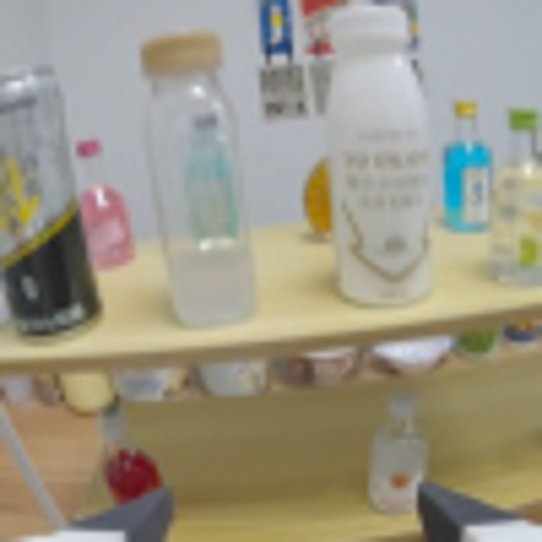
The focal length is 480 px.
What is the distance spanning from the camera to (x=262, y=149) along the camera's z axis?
200.5cm

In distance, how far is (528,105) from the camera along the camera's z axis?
191.9 centimetres

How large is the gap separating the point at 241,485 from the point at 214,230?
8.95 inches

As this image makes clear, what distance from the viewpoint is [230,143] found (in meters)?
0.216

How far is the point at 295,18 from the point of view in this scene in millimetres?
1810

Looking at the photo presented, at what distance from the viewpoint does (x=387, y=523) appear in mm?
292

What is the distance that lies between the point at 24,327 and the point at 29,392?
2.054ft

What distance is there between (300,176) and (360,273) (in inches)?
73.23

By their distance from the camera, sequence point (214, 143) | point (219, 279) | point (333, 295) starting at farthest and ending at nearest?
1. point (333, 295)
2. point (219, 279)
3. point (214, 143)

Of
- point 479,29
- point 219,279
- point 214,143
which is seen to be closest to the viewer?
point 214,143

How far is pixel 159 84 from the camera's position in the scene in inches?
8.11

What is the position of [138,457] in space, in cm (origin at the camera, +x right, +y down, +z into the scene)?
(-9.0, 12.6, 29.4)

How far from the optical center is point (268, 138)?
1.988 m

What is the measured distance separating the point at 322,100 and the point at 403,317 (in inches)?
73.61

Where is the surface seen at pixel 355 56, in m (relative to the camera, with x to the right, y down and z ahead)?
(0.039, -0.100, 0.204)

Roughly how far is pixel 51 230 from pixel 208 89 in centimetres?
10.6

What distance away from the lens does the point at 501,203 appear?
23.1cm

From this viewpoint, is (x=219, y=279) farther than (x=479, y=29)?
No

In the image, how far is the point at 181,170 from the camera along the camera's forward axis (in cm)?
21.2

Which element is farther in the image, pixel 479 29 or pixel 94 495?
pixel 479 29

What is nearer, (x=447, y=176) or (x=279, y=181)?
(x=447, y=176)

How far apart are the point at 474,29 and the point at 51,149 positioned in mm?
2162

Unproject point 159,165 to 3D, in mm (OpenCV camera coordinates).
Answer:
(-52, -50, 215)
